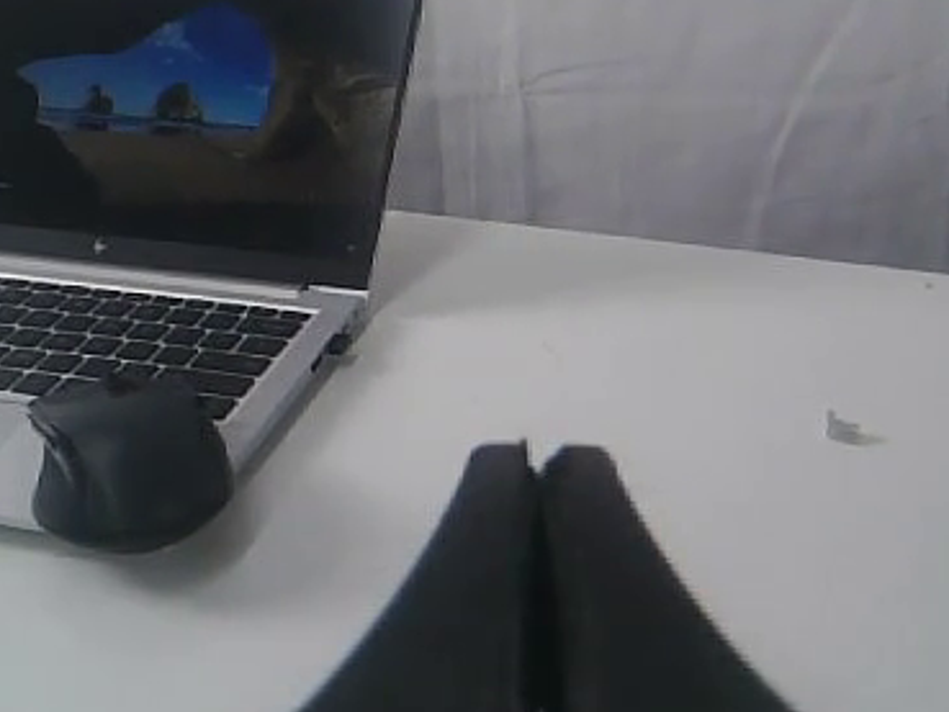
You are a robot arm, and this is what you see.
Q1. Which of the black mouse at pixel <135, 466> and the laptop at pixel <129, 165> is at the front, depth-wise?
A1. The black mouse.

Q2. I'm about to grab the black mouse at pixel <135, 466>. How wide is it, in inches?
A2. Around 2.7 in.

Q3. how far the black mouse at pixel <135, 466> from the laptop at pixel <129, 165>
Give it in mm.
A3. Around 272 mm.

